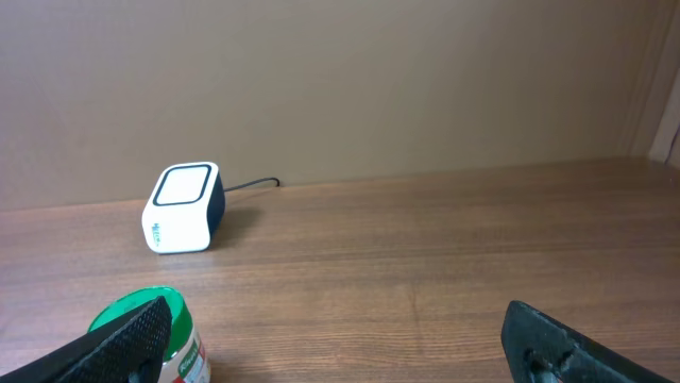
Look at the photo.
Prompt: To stretch a string straight from the camera to one object, which needs the shorter string, the jar or the boxy white scanner?
Response: the jar

Prompt: Suppose a robot must pull the boxy white scanner, not push it, so it ends up further off-centre in the image. Which side of the boxy white scanner should the gripper hold, left or right?
Response: left

Prompt: Does reaching the boxy white scanner with the camera take a longer move than reaching the jar?
Response: yes

